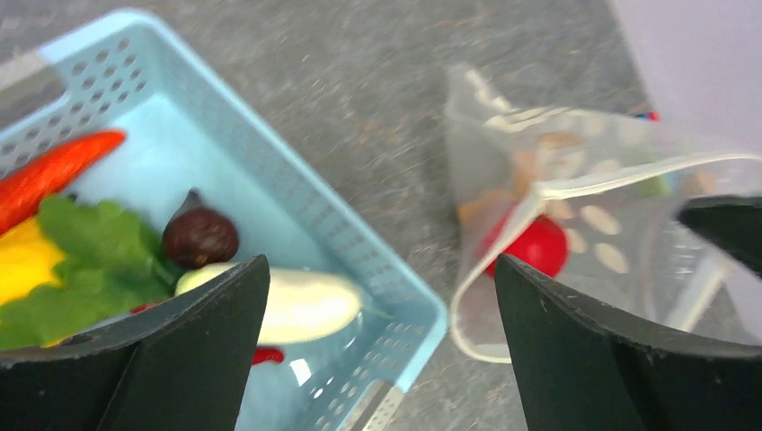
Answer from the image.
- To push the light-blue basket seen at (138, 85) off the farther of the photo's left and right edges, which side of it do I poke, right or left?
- left
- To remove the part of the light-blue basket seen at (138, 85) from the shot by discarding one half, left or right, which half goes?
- left
